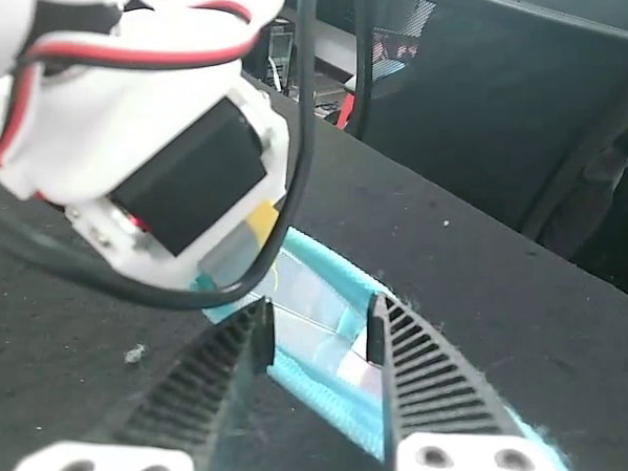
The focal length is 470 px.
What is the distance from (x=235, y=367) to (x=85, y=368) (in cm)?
21.6

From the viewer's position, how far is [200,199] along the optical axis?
0.148 metres

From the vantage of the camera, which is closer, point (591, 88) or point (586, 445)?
point (586, 445)

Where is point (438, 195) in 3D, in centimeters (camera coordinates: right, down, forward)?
(12.3, -3.9, 46.7)

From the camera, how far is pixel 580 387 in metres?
0.320

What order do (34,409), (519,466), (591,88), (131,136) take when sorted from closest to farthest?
(519,466)
(131,136)
(34,409)
(591,88)

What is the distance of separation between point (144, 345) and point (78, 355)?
37 millimetres

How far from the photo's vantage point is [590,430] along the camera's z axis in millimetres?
297

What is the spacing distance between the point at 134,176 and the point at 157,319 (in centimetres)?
19.7

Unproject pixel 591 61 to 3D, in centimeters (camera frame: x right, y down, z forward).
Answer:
(32.4, -20.3, 55.4)

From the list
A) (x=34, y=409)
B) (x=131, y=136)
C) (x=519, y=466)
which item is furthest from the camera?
(x=34, y=409)

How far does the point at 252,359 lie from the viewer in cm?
11.7

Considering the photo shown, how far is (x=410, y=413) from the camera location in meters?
0.088

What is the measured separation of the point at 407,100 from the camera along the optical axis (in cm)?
71.4

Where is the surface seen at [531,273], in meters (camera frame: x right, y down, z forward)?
(0.182, 0.032, 0.400)

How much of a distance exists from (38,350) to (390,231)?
0.902ft

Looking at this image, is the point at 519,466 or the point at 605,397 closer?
the point at 519,466

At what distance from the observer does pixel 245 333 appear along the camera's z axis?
0.376 ft

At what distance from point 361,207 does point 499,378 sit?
7.36 inches

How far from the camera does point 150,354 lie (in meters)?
0.290

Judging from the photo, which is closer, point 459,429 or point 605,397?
point 459,429

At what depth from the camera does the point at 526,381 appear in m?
0.317

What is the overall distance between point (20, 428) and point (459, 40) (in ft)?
2.047
